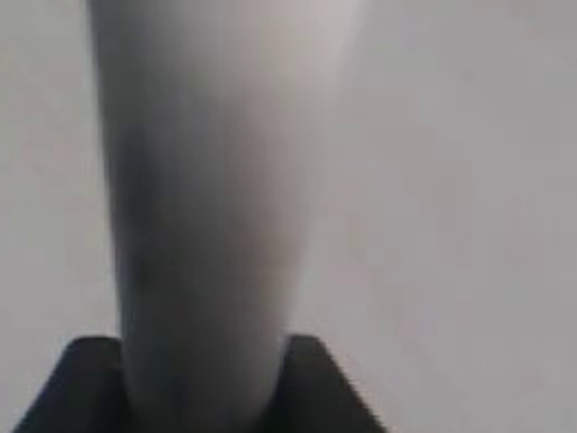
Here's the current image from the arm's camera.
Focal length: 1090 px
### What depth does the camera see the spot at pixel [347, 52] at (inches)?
9.3 in

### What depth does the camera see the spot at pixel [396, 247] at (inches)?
9.8 in

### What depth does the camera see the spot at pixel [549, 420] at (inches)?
10.0 in

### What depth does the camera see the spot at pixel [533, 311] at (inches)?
9.7 in

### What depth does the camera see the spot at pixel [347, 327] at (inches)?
10.1 in

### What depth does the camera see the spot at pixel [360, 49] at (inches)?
9.2 in

